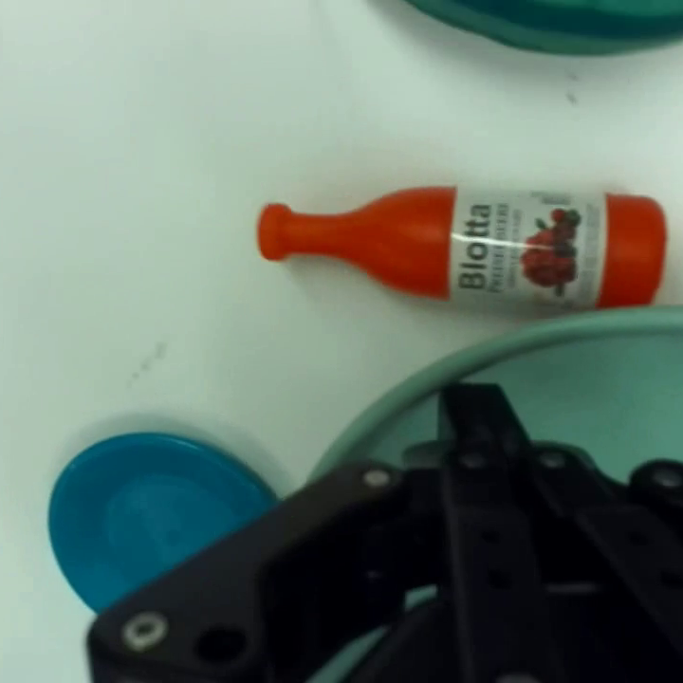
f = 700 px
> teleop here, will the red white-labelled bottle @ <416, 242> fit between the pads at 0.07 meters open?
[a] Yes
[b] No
a
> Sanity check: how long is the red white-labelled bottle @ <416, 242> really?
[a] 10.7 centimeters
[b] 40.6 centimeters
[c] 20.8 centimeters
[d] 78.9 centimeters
a
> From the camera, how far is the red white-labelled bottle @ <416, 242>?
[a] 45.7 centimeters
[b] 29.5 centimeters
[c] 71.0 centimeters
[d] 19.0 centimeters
d
